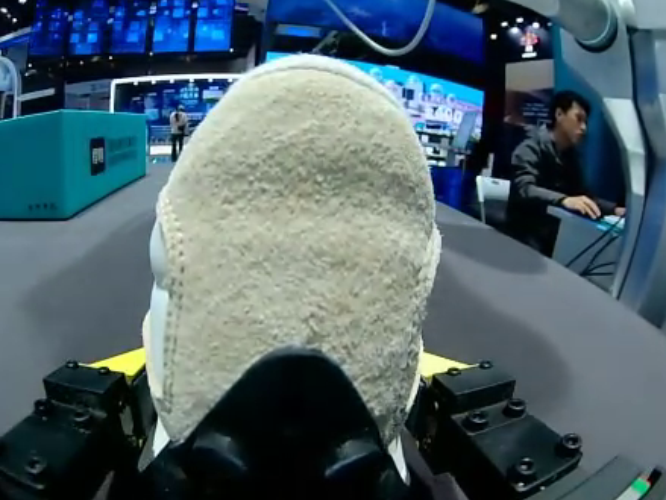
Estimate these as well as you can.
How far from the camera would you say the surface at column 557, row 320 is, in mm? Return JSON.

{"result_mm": 208}

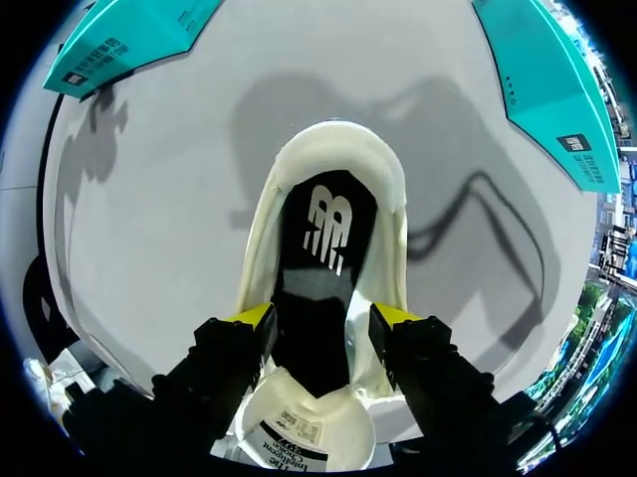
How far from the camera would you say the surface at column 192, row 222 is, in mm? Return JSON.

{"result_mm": 179}

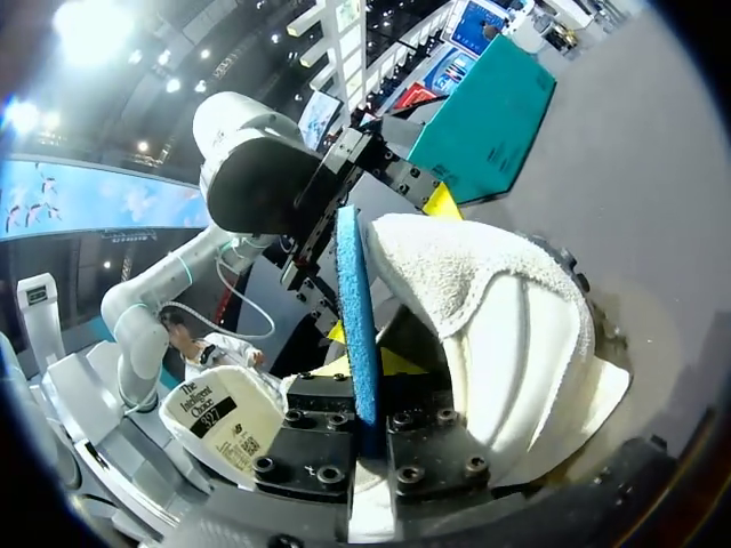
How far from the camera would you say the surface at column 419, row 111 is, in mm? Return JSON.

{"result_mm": 2391}

